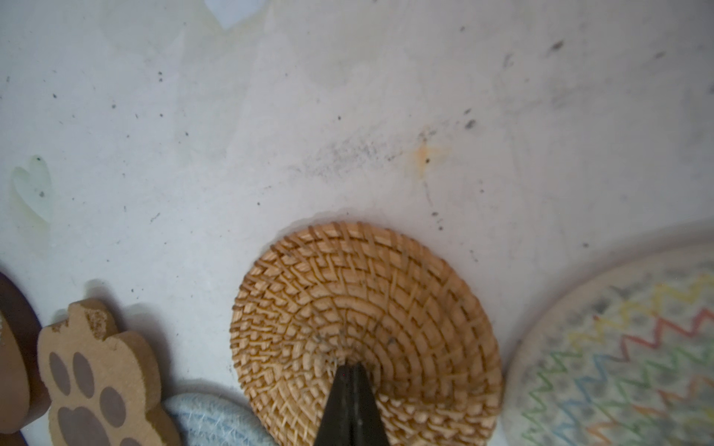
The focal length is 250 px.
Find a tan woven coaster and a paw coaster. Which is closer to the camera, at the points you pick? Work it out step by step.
Tan woven coaster: pixel (348, 293), depth ≈ 9.0 cm
Paw coaster: pixel (97, 364), depth ≈ 13.6 cm
Compare the depths: 9.0 < 13.6
Answer: tan woven coaster
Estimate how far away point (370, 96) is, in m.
0.083
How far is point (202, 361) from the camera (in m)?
0.123
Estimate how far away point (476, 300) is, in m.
0.083
